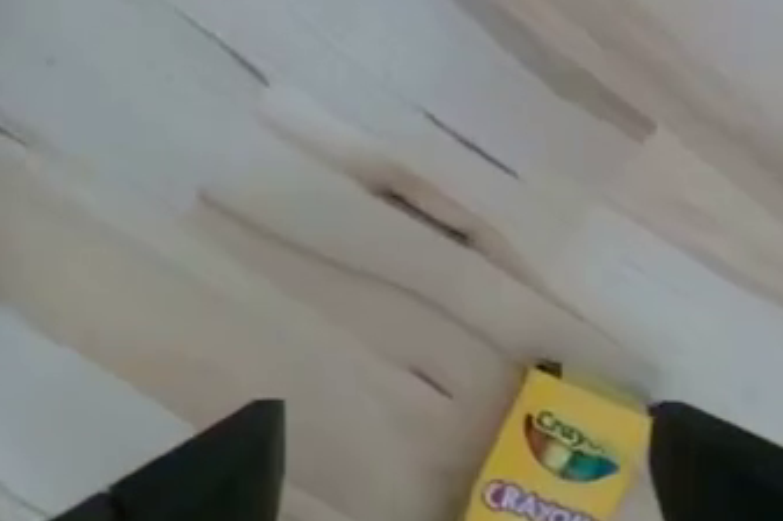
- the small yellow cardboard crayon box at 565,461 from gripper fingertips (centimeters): 9
